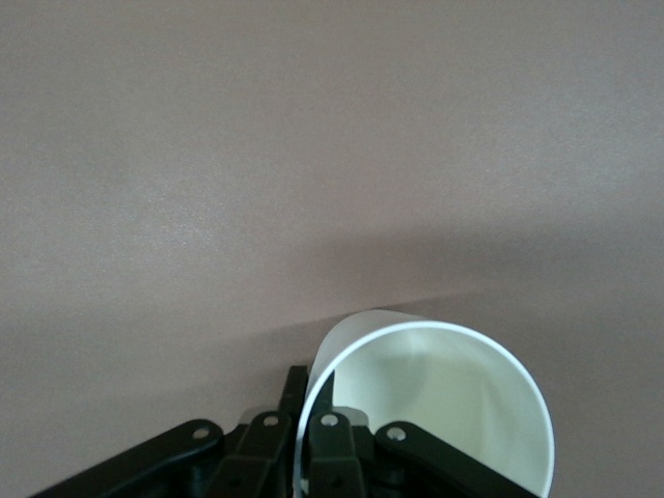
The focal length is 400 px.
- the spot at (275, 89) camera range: 19 cm.
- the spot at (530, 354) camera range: 20 cm.
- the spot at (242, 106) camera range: 19 cm.
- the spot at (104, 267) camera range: 19 cm.
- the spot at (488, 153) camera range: 19 cm.
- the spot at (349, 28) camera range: 19 cm.
